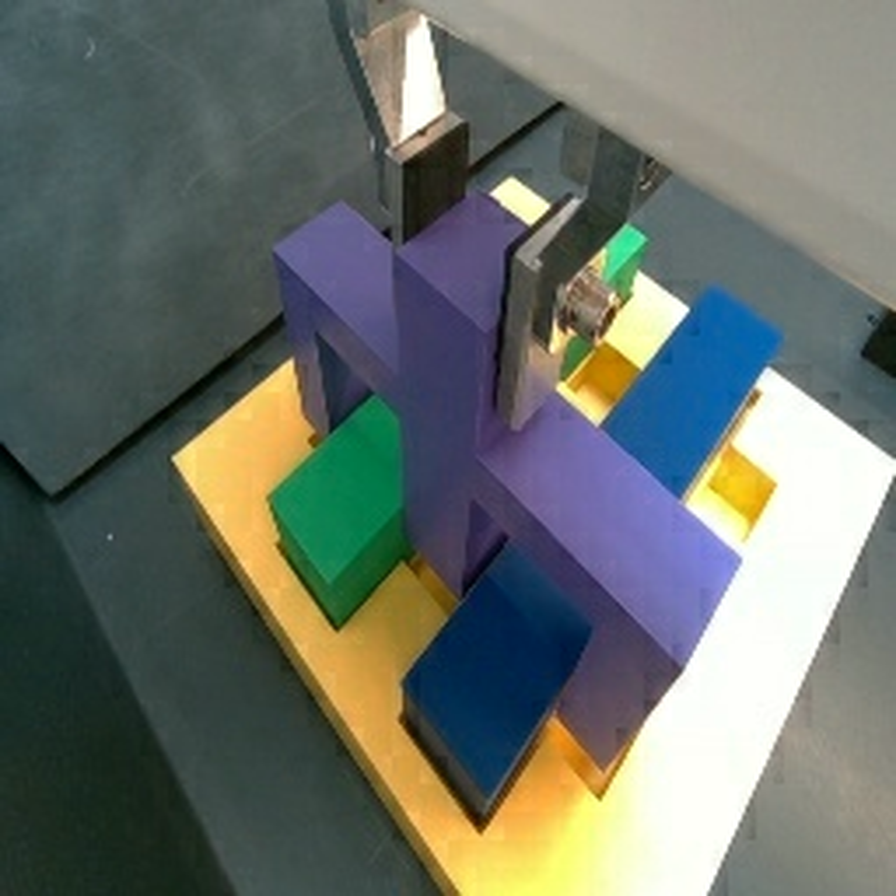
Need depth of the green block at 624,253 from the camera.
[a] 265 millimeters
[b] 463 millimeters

a

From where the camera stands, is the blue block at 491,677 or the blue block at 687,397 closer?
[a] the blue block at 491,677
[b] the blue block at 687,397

a

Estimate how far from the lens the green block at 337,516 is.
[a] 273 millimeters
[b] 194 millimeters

b

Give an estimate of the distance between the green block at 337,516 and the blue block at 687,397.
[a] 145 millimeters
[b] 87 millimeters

a

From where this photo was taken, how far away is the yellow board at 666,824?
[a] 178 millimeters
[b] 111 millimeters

a

